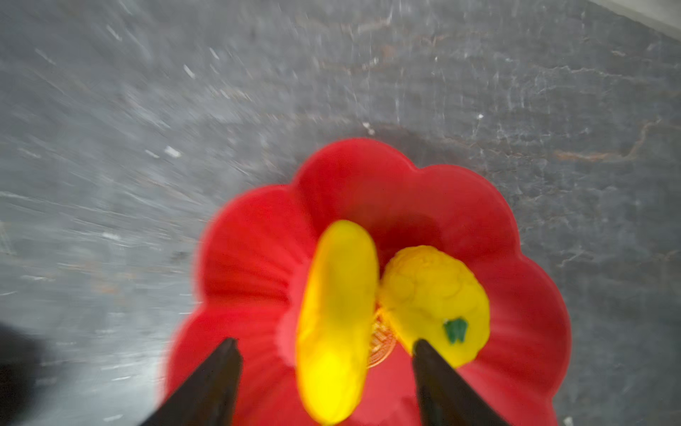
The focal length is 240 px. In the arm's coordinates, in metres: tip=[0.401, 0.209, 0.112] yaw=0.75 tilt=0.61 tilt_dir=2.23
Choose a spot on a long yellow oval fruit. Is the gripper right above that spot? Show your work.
Long yellow oval fruit: pixel (337, 313)
Where the gripper would land: (322, 317)
Error right in the picture ≈ 0.008 m
Error up in the picture ≈ 0.002 m
Picture right, in the arm's axes = (cos(yaw), sin(yaw)) = (cos(0.75), sin(0.75)) = (0.732, 0.682)
Picture up, in the arm's axes = (-sin(yaw), cos(yaw)) = (-0.682, 0.732)
Move = error right × picture right + error up × picture up = 0.008 × (0.732, 0.682) + 0.002 × (-0.682, 0.732) = (0.004, 0.007) m
New position = tip + move = (0.401, 0.209) + (0.004, 0.007) = (0.405, 0.216) m
Distance to move = √(0.004² + 0.007²) = 0.008 m
Lined up (within 0.02 m)? 0.008 < 0.02, so yes
